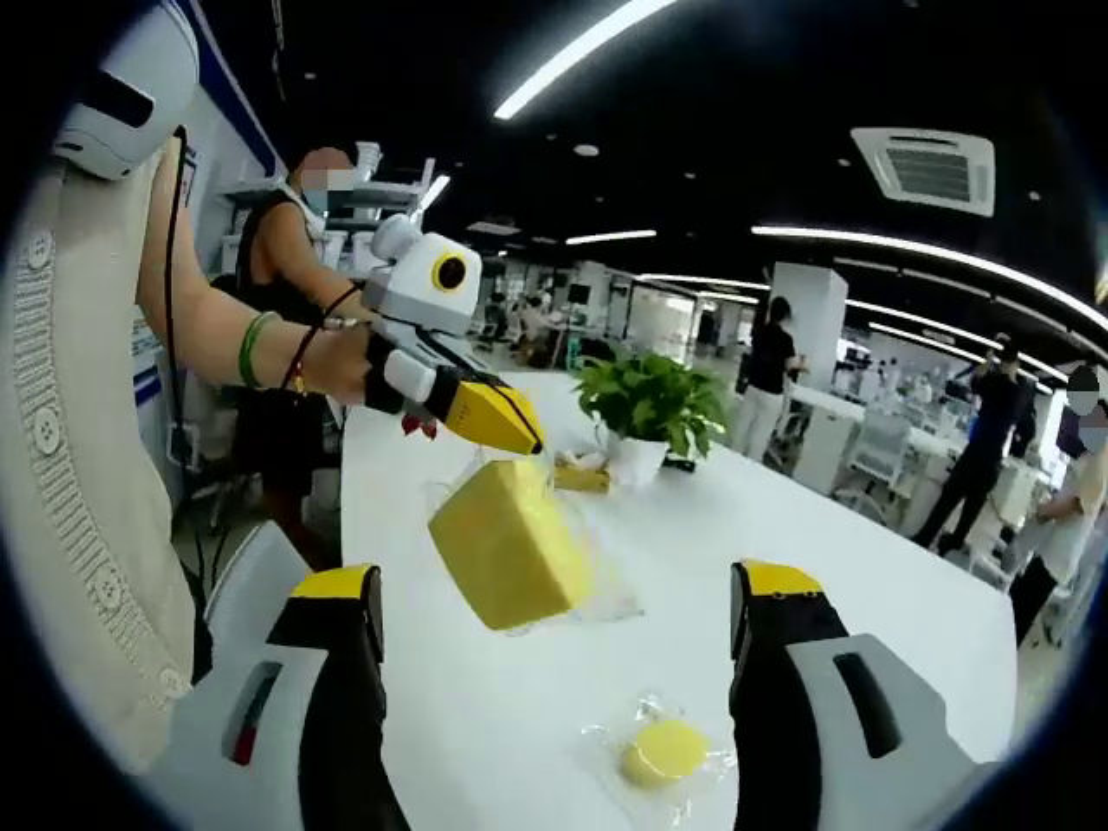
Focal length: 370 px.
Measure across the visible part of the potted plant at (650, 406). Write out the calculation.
True span ≈ 27.9 cm
Edges: (607, 426), (714, 377)
Span in pixels = √((714 − 607)² + (426 − 377)²) = 118 px
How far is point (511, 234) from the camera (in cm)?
600.6
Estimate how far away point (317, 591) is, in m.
0.077
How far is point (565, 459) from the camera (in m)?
0.826
